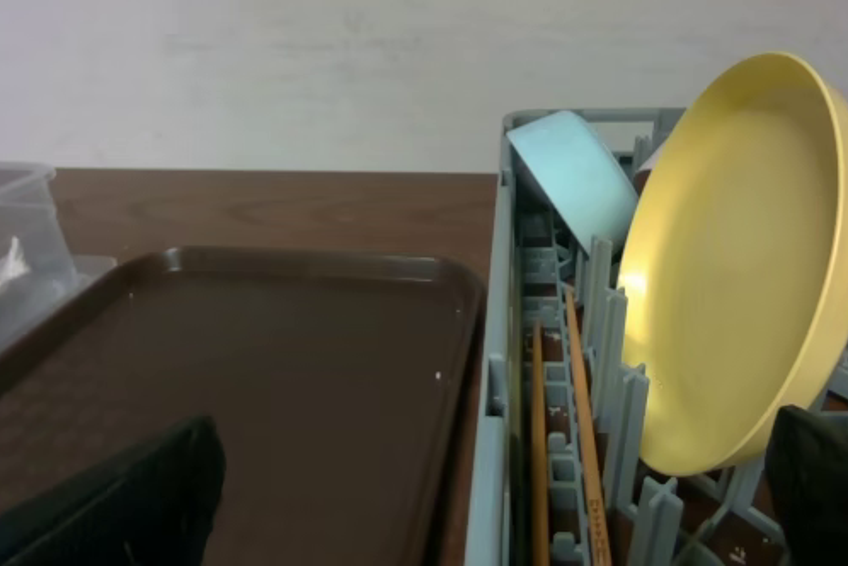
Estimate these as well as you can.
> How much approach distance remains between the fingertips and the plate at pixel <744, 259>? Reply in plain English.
In the pointing direction, the distance still to close between the jaws and the plate at pixel <744, 259> is 16.3 centimeters.
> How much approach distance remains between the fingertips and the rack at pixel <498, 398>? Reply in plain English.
In the pointing direction, the distance still to close between the jaws and the rack at pixel <498, 398> is 9.7 centimeters.
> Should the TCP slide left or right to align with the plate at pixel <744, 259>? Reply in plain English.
To center on the plate at pixel <744, 259>, the arm must translate right.
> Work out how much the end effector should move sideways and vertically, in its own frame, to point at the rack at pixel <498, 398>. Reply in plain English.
The in-plane displacement from the gripper axis to the rack at pixel <498, 398> amounts to 0.5 centimeters to the right and 6.4 centimeters down.
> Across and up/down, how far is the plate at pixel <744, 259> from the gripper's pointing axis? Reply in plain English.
The alignment correction needed for the plate at pixel <744, 259> in the gripper's own frame is 12.1 centimeters to the right and 3.7 centimeters down.
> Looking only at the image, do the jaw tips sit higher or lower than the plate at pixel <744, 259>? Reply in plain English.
In the image, the jaw tips appear lower than the plate at pixel <744, 259>.
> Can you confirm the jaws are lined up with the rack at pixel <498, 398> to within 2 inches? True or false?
false
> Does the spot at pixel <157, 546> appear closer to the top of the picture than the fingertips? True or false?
False.
